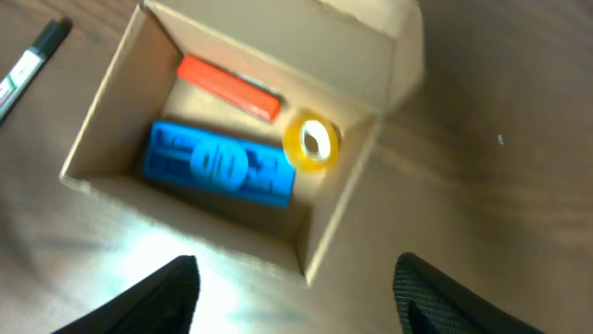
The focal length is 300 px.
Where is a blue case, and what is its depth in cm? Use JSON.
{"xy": [198, 159], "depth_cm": 28.2}
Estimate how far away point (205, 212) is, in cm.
29.3
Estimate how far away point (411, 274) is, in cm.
8.1
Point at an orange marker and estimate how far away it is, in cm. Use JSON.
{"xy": [196, 70], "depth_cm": 27.9}
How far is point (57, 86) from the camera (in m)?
0.30
